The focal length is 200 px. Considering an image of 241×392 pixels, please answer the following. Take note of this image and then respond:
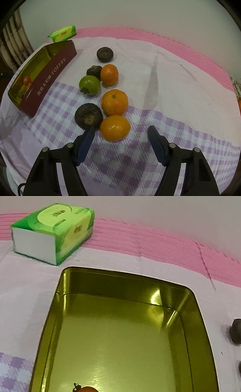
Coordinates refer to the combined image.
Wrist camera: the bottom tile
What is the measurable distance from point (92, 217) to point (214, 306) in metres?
0.274

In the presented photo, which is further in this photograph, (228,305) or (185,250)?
(185,250)

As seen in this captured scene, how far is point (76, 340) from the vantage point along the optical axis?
8.89 inches

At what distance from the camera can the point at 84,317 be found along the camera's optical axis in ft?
0.829

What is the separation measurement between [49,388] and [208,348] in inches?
6.87

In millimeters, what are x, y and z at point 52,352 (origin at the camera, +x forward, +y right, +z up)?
(206, -74, -62)

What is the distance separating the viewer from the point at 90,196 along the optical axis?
1.468ft

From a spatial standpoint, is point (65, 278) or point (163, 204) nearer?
point (65, 278)

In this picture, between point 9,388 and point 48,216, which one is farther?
point 48,216

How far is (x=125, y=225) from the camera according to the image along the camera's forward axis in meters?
0.479

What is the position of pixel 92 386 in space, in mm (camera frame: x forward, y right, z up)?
(193, -28, -93)

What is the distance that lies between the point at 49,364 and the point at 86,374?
4.2 cm

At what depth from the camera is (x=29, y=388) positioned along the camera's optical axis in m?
0.135

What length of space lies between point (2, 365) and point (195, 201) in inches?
19.65

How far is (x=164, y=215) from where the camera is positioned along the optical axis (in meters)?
0.469

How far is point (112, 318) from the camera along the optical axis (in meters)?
0.261

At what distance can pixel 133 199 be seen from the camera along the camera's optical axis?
1.477 feet
